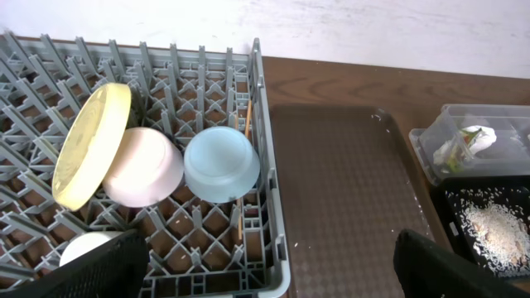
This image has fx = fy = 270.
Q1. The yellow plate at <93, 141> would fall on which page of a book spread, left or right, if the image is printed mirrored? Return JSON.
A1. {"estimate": "right"}

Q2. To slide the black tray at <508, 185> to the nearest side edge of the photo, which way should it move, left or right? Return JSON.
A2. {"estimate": "right"}

